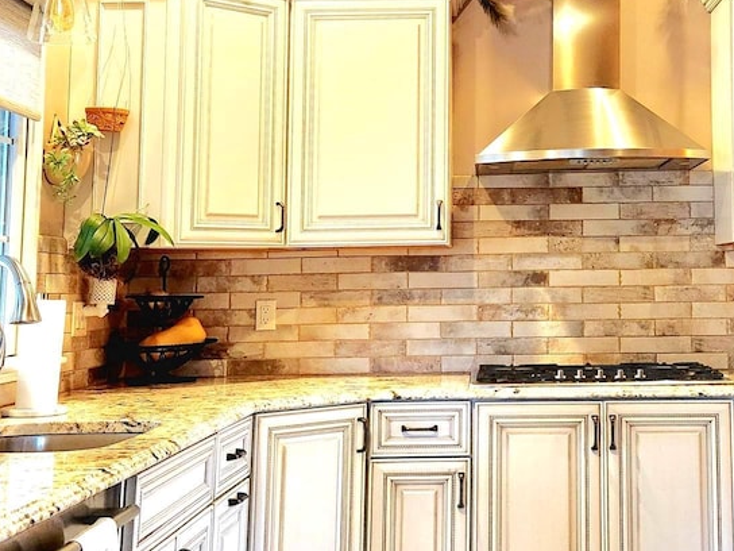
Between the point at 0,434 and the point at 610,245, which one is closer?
the point at 0,434

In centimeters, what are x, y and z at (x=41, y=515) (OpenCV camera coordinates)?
(-46, 35, 120)

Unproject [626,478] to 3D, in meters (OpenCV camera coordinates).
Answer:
(0.82, 0.64, 2.38)

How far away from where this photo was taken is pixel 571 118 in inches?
109

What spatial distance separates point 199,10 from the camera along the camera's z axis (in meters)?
2.89

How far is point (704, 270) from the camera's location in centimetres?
298

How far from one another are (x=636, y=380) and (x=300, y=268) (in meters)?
1.40

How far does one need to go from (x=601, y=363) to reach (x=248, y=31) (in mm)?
1771

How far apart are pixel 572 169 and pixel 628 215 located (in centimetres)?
30

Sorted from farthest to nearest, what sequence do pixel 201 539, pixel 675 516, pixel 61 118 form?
pixel 61 118
pixel 675 516
pixel 201 539

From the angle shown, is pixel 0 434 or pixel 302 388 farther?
pixel 302 388

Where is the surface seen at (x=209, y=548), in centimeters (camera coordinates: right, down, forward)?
(-38, 68, 200)

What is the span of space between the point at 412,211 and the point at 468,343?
0.61 metres

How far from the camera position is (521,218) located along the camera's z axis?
3.12 metres

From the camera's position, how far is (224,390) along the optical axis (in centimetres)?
268

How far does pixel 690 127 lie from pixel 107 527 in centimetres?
262

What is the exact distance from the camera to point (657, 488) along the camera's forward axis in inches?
93.0

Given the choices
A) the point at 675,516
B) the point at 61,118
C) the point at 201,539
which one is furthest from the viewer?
the point at 61,118

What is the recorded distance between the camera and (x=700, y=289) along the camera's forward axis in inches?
117

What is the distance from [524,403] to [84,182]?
165 centimetres

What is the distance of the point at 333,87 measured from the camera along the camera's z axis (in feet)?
9.66

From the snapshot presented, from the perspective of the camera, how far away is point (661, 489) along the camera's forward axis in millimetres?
2357
